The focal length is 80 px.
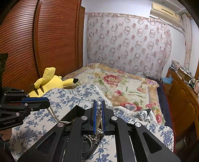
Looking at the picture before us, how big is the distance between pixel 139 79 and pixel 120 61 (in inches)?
36.64

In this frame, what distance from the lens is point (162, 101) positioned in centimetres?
70.8

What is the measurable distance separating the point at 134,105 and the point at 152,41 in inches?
65.83

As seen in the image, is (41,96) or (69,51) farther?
(69,51)

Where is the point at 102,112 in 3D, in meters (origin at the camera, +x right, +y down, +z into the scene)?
(0.005, 0.035, 0.092)

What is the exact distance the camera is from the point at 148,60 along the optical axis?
1.561m

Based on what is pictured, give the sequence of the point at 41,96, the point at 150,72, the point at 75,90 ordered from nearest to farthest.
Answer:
the point at 41,96
the point at 75,90
the point at 150,72

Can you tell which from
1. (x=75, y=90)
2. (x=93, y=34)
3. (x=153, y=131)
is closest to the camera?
(x=153, y=131)

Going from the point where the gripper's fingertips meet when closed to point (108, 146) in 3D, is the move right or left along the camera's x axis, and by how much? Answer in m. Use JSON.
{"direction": "right", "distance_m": 0.029}

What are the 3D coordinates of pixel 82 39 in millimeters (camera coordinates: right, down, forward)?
(-456, -1268, 1855)

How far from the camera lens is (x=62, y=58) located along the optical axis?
3.179ft

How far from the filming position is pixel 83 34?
1.788m

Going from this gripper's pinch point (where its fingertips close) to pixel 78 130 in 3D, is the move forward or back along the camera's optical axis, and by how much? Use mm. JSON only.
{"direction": "back", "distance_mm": 69}

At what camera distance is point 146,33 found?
1.263m

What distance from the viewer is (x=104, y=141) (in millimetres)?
194

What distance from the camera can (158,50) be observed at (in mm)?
1309

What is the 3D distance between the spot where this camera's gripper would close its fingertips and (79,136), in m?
0.078

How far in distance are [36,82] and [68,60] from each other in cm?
72.6

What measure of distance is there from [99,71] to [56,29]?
3.029 ft

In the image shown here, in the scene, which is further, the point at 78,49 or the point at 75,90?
the point at 78,49

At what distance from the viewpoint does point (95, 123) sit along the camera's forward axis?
75 mm

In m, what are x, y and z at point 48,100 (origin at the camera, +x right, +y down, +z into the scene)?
(-0.100, 0.031, 0.126)

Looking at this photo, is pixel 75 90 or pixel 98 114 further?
pixel 75 90

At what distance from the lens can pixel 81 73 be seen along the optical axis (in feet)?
3.620

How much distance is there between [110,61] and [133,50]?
2.296 feet

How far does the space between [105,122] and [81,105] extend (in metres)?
0.261

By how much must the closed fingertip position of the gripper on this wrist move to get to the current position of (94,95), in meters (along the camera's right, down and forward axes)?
(-0.049, 0.068, 0.574)
